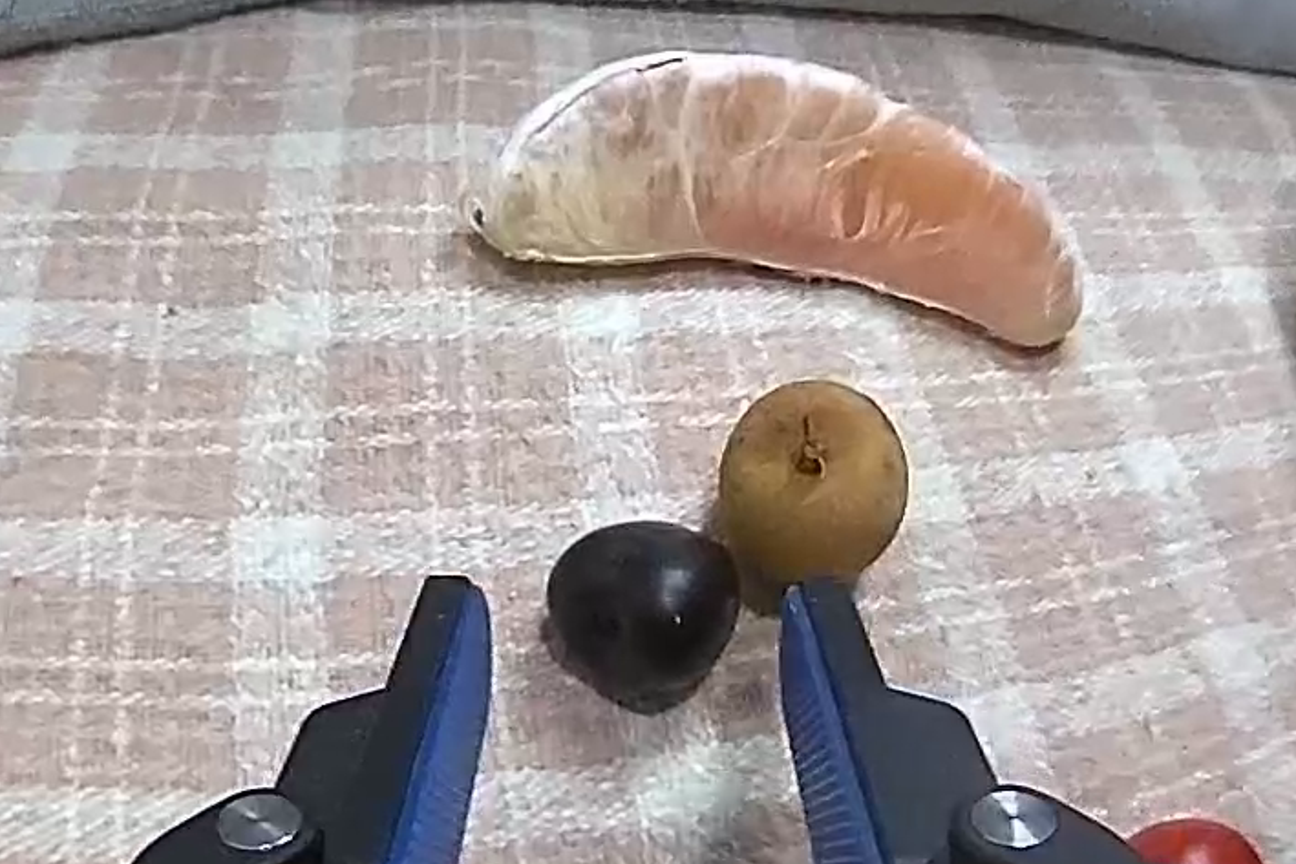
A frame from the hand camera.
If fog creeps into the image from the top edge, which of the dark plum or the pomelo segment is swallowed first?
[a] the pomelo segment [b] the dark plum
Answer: [a] the pomelo segment
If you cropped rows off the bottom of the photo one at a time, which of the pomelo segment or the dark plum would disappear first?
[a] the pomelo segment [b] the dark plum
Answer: [b] the dark plum
